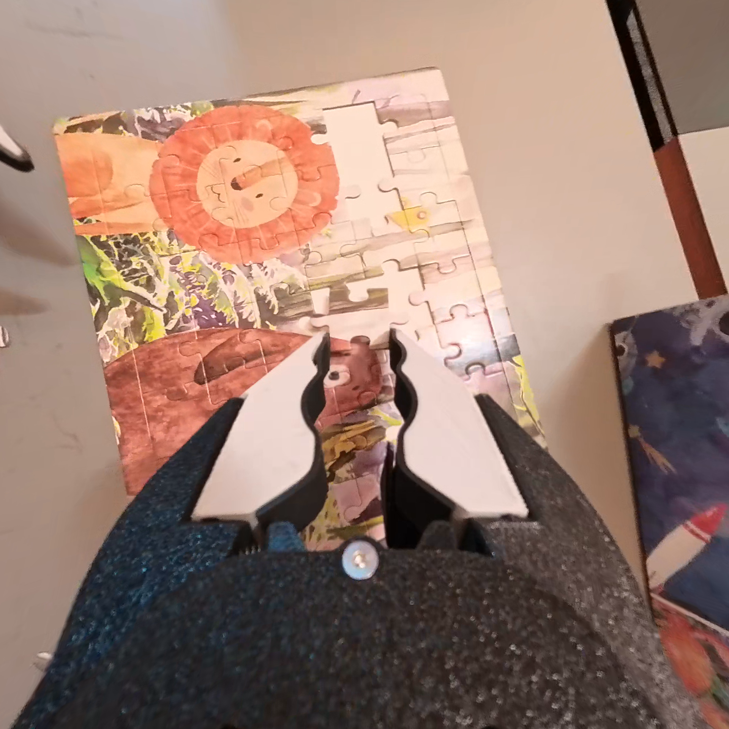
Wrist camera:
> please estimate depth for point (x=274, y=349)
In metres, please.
0.162m
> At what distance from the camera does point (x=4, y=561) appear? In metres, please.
0.143m
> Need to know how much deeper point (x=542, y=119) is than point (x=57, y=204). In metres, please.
0.029m
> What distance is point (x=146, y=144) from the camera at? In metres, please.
0.166m
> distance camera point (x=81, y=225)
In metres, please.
0.159m
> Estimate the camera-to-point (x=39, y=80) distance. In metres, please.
0.164m
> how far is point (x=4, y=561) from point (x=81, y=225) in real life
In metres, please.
0.166m
